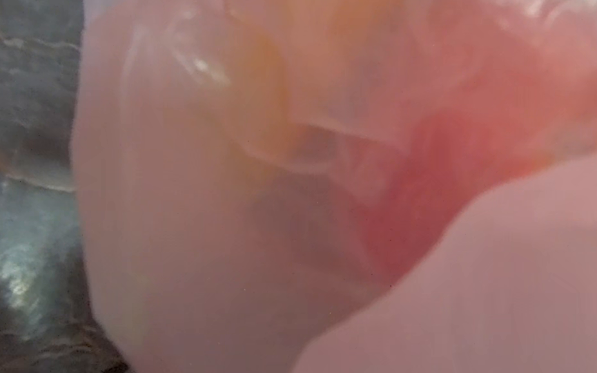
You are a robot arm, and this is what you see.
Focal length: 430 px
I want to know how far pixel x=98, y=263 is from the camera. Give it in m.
Looks like 0.112 meters.
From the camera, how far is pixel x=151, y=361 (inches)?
It's roughly 4.5 inches from the lens.
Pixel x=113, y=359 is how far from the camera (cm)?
Pixel x=113, y=359 sits about 11.7 centimeters away.
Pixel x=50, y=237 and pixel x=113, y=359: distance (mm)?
About 32 millimeters apart.
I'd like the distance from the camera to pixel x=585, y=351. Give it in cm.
Somewhere near 10.0 centimeters.
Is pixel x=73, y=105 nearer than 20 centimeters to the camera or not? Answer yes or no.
yes
